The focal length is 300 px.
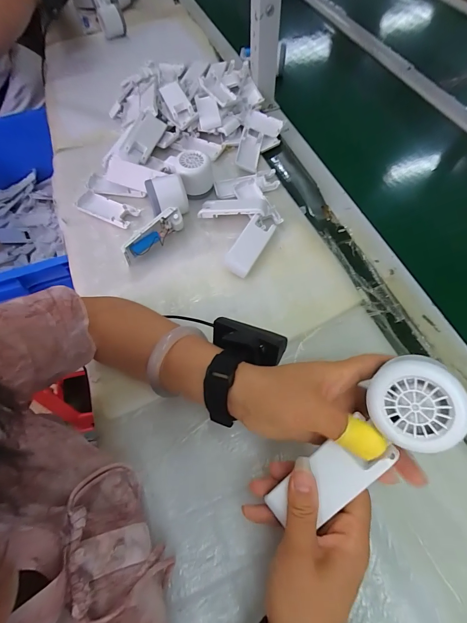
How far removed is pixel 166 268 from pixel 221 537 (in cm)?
32.7

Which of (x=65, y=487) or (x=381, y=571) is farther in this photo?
(x=381, y=571)

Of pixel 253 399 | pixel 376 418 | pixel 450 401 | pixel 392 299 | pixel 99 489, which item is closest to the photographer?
pixel 450 401

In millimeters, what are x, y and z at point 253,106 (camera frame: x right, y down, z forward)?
(38, -394, 584)

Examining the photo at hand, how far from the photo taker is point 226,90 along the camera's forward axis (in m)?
0.57

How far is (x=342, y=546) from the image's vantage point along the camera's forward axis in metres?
0.20

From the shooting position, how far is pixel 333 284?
1.325ft

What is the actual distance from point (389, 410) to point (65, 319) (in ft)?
0.93

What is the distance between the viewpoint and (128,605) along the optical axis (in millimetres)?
229

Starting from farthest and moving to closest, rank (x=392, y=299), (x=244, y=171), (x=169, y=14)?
(x=169, y=14) > (x=244, y=171) > (x=392, y=299)

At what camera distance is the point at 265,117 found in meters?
0.57

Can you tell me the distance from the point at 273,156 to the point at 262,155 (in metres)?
0.02

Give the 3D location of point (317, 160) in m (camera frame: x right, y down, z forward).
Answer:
(0.149, -0.270, 0.541)

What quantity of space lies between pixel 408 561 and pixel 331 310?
25.6 cm

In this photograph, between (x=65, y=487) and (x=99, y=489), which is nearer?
(x=65, y=487)

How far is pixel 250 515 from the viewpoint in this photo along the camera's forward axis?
0.25 metres

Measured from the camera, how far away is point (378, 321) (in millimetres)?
387

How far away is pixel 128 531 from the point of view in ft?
0.84

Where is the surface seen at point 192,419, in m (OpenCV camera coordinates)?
(-0.046, 0.121, 0.339)

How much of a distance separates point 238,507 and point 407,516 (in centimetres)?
16.2

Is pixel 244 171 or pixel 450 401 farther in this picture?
pixel 244 171

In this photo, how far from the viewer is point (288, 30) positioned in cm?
103.3

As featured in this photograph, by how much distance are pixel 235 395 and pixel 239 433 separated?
112 mm
